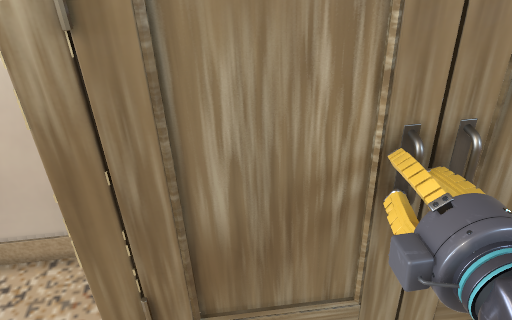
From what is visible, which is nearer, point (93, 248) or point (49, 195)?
point (93, 248)

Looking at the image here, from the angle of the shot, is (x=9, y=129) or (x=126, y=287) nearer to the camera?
(x=126, y=287)

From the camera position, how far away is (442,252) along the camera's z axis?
0.35m

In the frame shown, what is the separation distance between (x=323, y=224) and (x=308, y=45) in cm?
22.6

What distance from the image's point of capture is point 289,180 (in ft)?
1.65

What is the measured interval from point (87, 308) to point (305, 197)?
0.70 meters

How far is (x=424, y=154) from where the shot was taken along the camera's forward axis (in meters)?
0.49

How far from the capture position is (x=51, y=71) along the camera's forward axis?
0.40m

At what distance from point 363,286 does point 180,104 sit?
1.164ft

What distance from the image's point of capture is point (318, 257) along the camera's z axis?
1.900ft

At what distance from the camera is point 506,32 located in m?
0.42

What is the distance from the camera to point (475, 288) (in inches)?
12.79

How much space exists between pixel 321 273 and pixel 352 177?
157 mm

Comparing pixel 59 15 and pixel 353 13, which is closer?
pixel 59 15

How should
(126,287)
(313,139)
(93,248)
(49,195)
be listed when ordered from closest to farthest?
1. (313,139)
2. (93,248)
3. (126,287)
4. (49,195)

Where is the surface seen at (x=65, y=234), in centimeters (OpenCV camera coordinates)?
(-45.4, 17.8, 108.9)

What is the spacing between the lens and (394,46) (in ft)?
1.37

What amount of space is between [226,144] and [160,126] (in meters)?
0.07

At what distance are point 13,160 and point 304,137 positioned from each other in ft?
2.43

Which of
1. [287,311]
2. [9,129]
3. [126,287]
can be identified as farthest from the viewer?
[9,129]

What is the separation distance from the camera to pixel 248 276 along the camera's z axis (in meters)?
0.58

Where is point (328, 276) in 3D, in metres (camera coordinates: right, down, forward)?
(0.096, 0.154, 0.602)

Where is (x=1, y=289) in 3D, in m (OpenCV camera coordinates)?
(-0.586, 0.298, 1.052)
